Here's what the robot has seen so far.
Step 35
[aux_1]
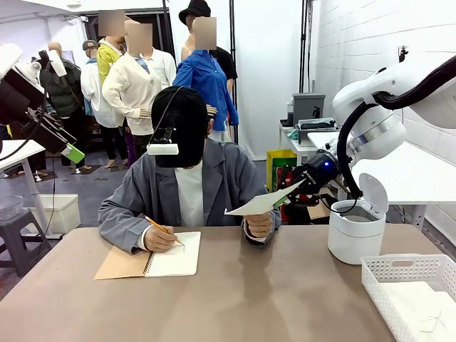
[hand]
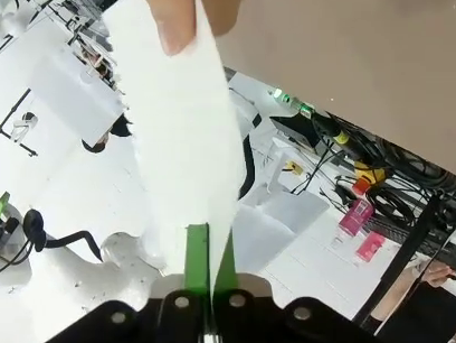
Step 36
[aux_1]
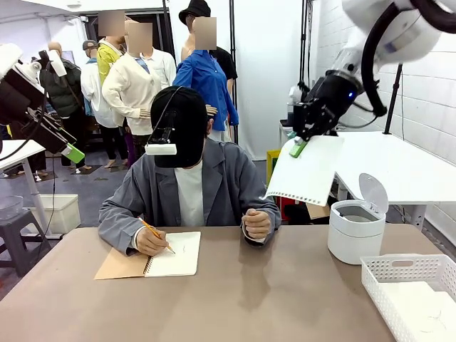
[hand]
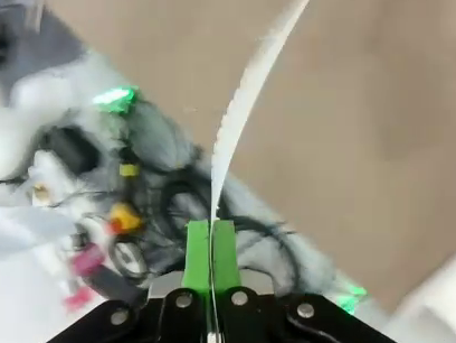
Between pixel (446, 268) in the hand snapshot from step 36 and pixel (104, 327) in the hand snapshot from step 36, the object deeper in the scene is pixel (446, 268) in the hand snapshot from step 36.
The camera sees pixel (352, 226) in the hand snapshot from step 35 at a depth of 45.0 inches.
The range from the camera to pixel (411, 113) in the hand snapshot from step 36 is 16.8 inches.
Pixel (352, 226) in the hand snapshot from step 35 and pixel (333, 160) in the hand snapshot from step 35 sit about 8.1 inches from each other.
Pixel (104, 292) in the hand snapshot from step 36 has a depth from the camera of 49.5 inches.
